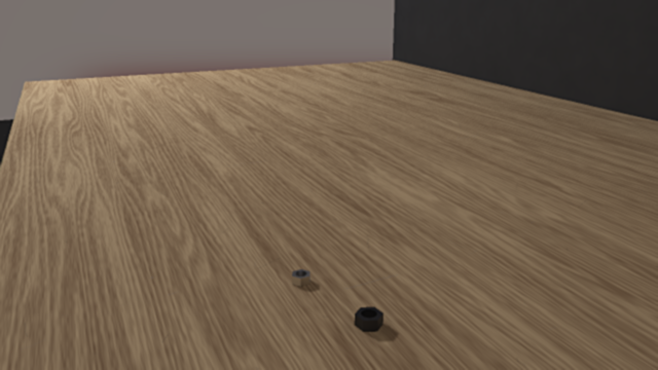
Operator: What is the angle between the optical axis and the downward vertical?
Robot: 71°.
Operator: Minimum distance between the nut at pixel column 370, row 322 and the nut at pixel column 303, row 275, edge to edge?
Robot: 5.7 centimetres.
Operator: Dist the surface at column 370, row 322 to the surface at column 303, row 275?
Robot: 8.3 centimetres.
